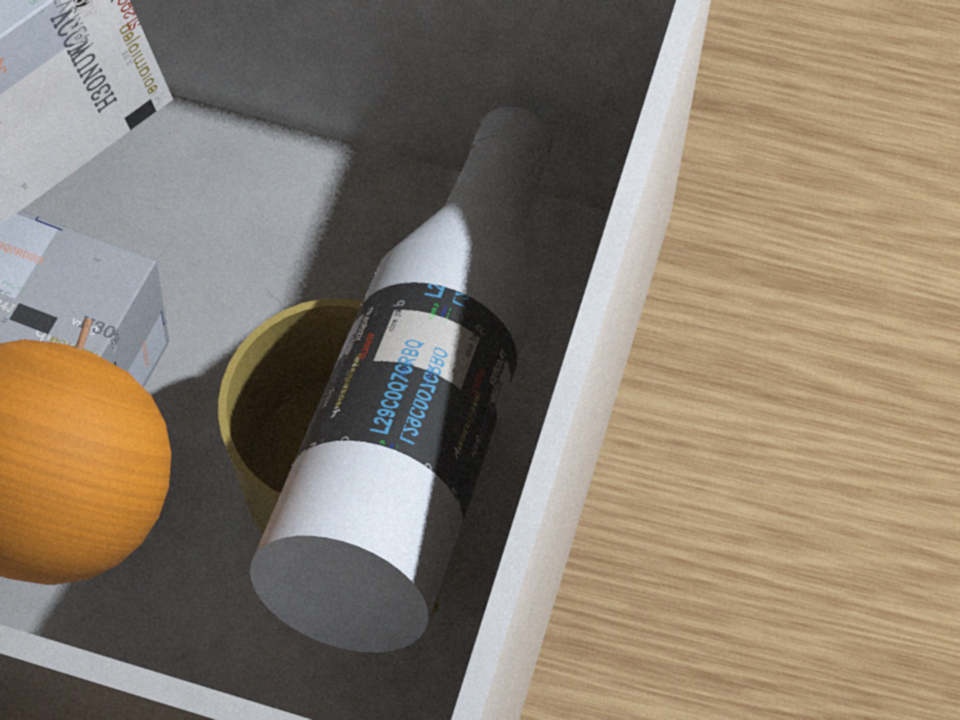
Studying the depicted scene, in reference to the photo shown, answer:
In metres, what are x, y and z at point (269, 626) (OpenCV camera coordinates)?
(-0.084, 0.106, 0.799)

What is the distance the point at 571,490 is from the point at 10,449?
200mm

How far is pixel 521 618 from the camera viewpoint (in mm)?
624

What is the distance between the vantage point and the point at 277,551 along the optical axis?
635mm

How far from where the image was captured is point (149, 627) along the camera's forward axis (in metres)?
0.799

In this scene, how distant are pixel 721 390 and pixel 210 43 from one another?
0.258 m

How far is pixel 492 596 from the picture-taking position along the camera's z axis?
1.903 ft

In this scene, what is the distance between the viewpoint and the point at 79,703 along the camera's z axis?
61.7 centimetres

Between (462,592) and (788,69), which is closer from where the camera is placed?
(462,592)

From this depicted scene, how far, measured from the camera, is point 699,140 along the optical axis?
2.898 ft

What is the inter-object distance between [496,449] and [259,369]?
10.8cm

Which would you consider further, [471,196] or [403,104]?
[403,104]

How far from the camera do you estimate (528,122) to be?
2.561 ft

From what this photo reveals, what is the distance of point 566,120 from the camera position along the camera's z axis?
80.5 cm

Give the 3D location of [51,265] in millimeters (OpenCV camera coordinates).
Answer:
(-153, -34, 713)

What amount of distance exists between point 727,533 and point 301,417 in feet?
0.594

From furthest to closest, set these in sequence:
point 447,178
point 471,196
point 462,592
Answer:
point 447,178
point 462,592
point 471,196

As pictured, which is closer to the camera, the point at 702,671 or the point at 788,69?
the point at 702,671

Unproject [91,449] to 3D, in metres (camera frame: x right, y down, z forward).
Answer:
(-0.118, 0.027, 0.609)

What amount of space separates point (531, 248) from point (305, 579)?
0.854 feet

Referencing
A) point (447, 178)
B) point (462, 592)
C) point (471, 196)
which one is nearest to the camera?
point (471, 196)

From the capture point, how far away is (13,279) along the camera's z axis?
2.328 ft

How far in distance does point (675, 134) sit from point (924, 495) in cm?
20.1
